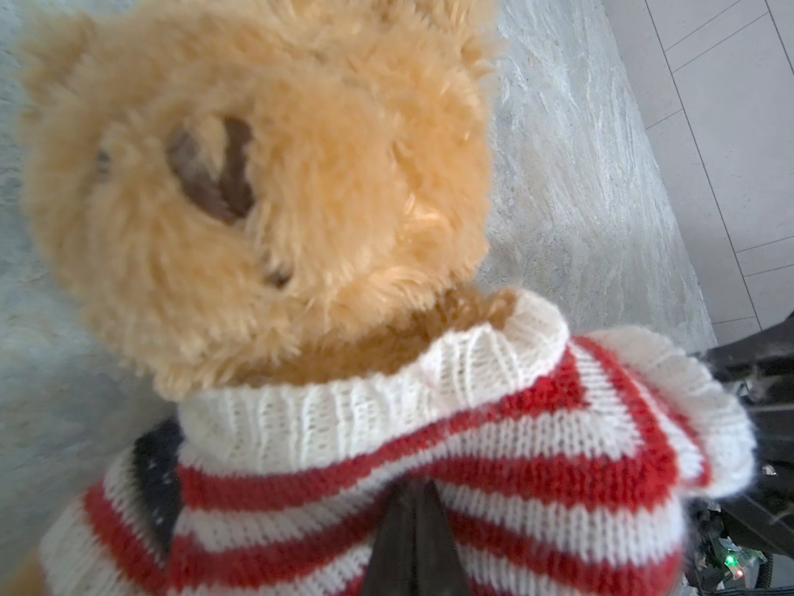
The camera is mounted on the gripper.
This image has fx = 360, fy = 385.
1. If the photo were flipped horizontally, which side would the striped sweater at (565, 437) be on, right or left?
left
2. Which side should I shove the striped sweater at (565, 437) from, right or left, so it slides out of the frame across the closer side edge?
left
